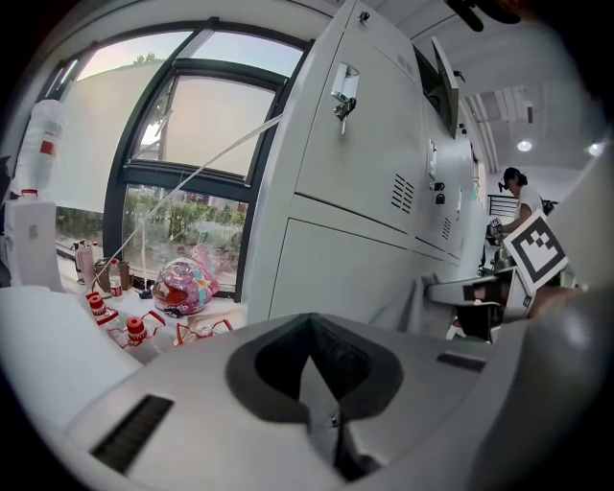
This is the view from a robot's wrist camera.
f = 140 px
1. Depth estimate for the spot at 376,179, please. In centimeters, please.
About 21.3 centimeters.
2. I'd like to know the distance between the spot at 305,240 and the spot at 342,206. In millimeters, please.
About 71 millimeters.
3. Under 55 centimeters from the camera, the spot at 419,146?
Yes.
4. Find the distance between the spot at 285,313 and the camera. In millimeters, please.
About 193 millimeters.
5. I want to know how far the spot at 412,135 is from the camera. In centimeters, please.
About 23.4 centimeters.
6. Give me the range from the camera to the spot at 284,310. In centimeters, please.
About 19.2 centimeters.
